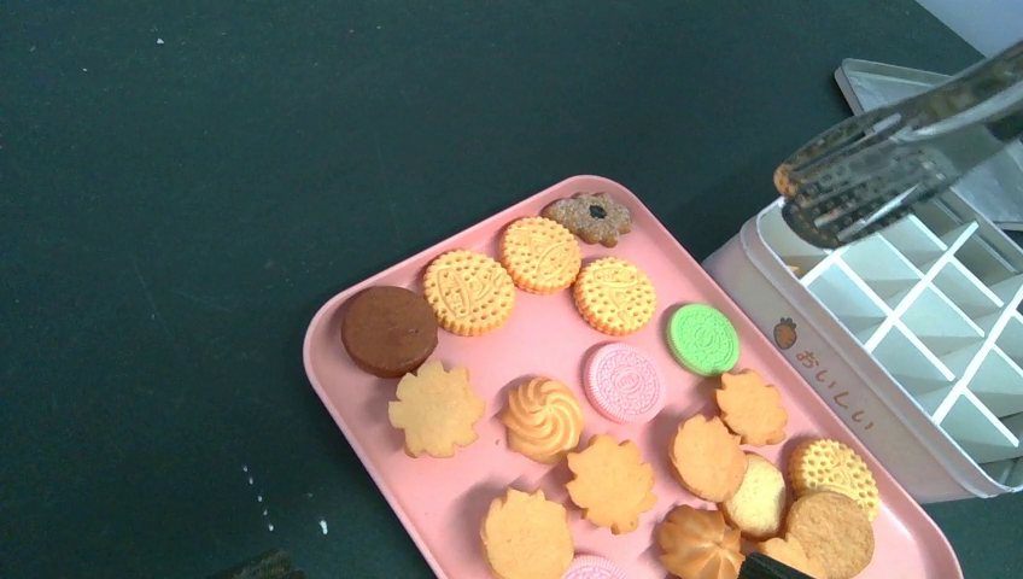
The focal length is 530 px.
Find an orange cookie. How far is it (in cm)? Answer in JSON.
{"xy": [615, 296], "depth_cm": 29.1}
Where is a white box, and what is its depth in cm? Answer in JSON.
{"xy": [900, 302], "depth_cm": 29.8}
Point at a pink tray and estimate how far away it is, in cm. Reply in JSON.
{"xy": [438, 491], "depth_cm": 23.0}
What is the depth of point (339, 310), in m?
0.25
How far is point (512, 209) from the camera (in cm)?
30.1
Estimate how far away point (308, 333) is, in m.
0.24
